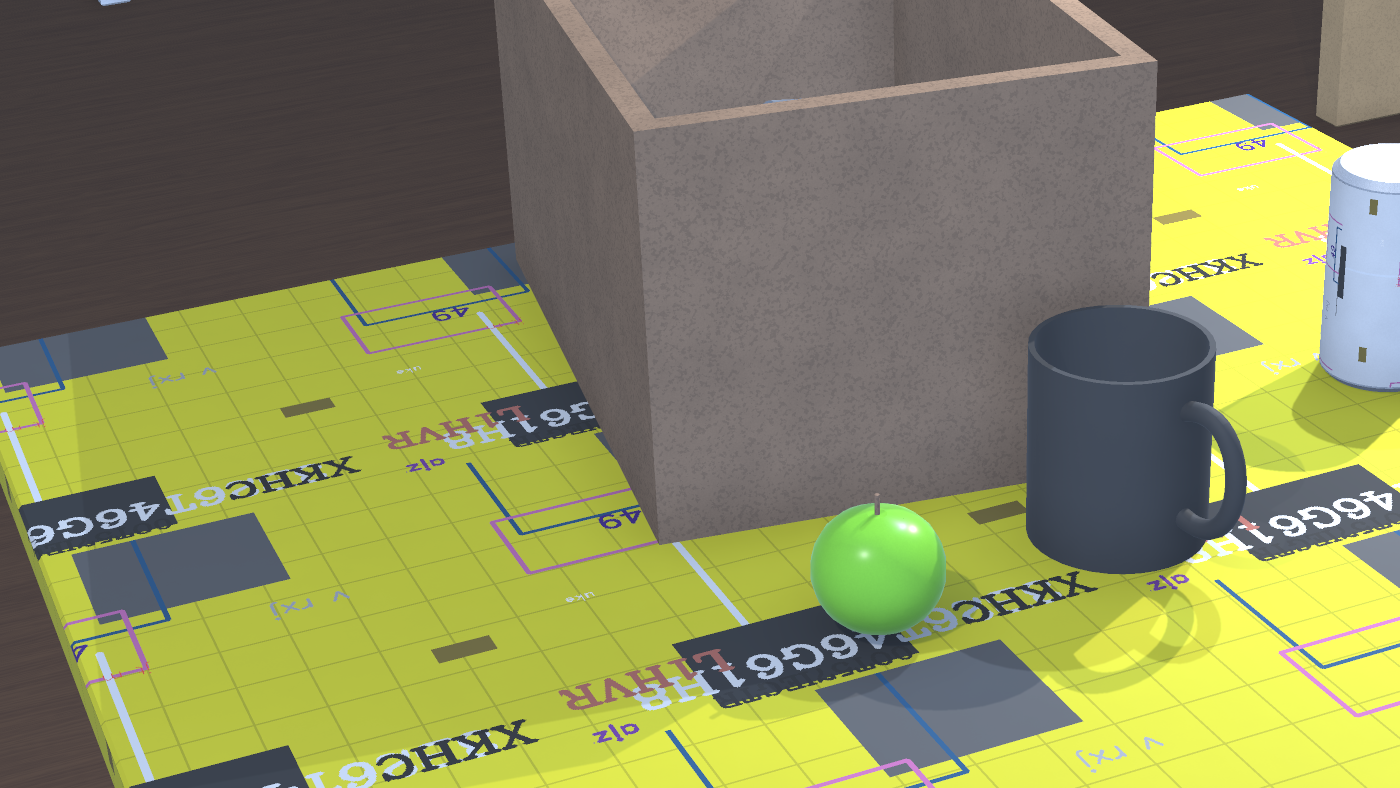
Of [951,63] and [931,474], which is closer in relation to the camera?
[931,474]

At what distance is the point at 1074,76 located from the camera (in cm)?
123.0

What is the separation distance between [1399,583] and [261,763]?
53.7 cm

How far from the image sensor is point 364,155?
382.9cm

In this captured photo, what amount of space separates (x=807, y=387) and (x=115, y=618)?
0.35 metres

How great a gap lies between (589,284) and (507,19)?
0.22 meters

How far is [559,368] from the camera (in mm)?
1470

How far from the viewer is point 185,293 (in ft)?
11.16

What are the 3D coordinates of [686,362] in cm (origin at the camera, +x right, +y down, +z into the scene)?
(-0.7, -1.5, 124.3)

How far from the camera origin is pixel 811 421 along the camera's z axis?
1275 mm

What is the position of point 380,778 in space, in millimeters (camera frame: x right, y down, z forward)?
(-138, 167, 1112)

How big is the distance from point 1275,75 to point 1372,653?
9.560 feet

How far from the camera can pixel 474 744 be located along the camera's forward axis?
113.2cm

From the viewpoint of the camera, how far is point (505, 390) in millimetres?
1448

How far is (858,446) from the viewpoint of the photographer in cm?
128.8

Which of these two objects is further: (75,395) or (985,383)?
(75,395)

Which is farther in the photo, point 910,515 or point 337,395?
point 337,395
